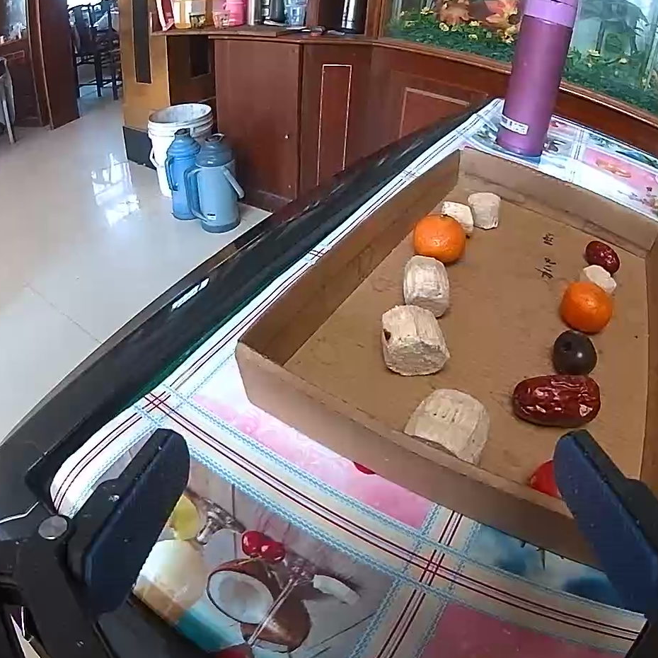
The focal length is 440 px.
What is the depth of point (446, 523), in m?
0.164
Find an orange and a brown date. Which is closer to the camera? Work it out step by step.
Orange: pixel (439, 238), depth ~ 28.0 cm
Brown date: pixel (560, 401), depth ~ 18.8 cm
Comparison: 18.8 < 28.0
Answer: brown date
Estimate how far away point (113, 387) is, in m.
0.186
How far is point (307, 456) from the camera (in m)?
0.183
